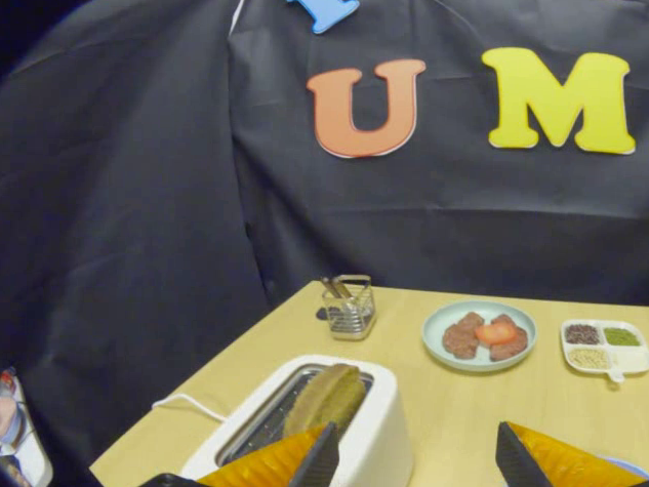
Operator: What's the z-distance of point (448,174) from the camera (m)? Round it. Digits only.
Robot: 0.74
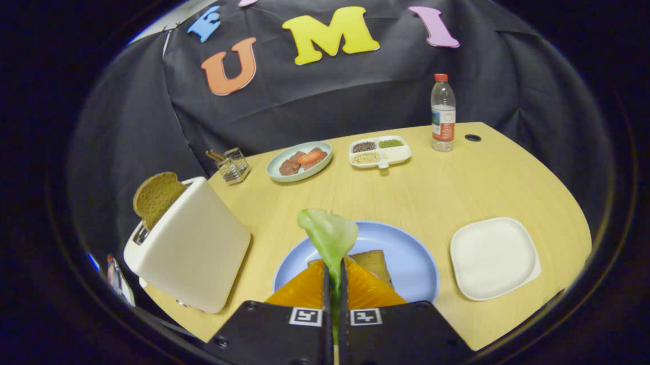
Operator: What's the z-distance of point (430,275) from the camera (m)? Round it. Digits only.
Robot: 0.16
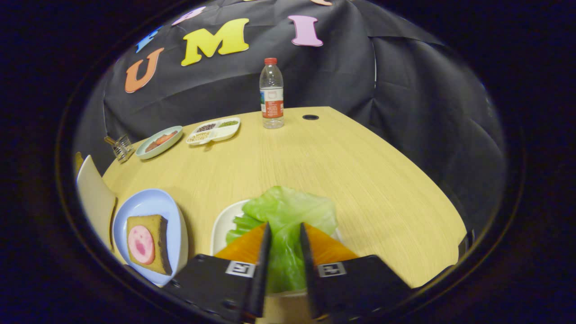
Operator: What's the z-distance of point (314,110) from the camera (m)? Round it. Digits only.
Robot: 0.56
